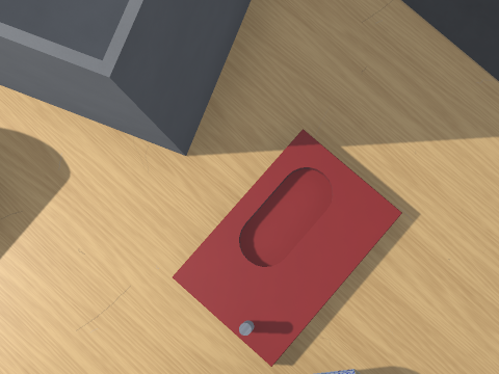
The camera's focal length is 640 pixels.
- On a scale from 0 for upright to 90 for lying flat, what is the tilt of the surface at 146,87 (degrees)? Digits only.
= 0
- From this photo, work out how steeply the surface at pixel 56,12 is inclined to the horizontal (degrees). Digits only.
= 0
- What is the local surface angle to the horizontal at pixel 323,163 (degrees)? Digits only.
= 0
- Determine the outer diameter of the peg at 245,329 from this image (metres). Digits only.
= 0.009
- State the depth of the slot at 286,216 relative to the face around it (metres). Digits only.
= 0.009
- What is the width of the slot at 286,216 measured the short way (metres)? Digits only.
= 0.039
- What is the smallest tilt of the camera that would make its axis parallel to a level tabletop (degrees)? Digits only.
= 81
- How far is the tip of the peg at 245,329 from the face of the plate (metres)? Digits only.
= 0.025
